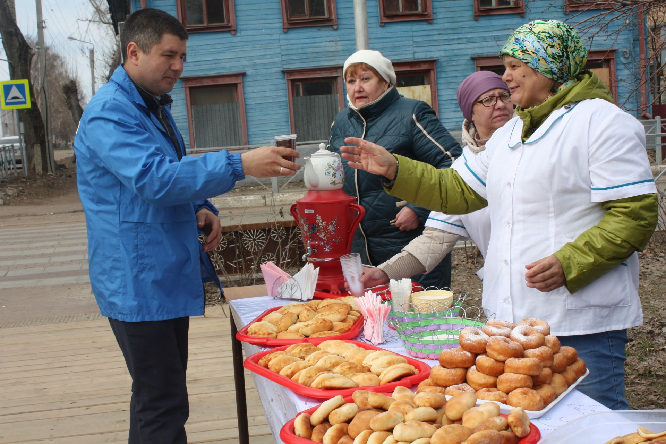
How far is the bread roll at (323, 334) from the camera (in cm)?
198.4
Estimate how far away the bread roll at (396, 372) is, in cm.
153.5
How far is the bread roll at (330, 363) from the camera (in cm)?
164.5
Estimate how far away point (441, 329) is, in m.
1.87
